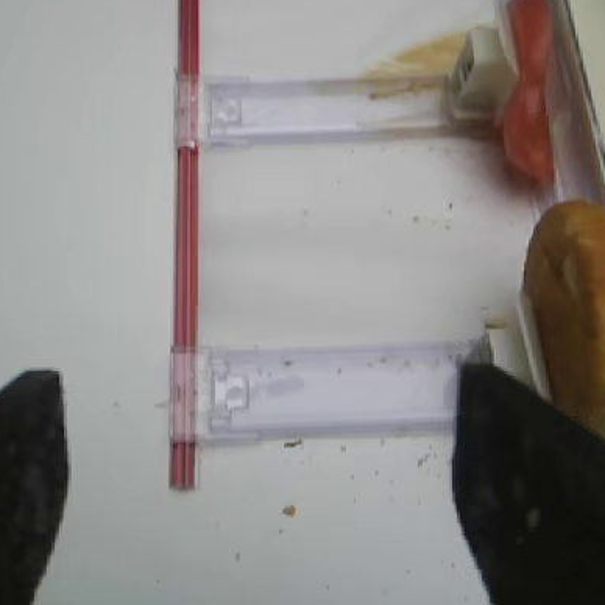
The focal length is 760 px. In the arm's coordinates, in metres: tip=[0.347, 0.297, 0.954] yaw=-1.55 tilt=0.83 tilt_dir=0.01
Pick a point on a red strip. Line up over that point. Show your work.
Red strip: pixel (186, 245)
Spot straight below the gripper: (252, 537)
Offset right in the image ≈ -0.029 m
Offset up in the image ≈ 0.126 m
Image right, in the arm's axes = (cos(yaw), sin(yaw)) = (cos(-1.55), sin(-1.55)) = (0.021, -1.000)
Image up, in the arm's axes = (-sin(yaw), cos(yaw)) = (1.000, 0.021)
Move = offset right * image right + offset up * image up = -0.029 * (0.021, -1.000) + 0.126 * (1.000, 0.021) = (0.125, 0.032) m
New position = tip + move = (0.347, 0.297) + (0.125, 0.032) = (0.472, 0.329) m
Length of the move = sqrt(0.125^2 + 0.032^2) = 0.129 m
Lined up before the move (within 0.02 m)? 0.129 >= 0.02, so no
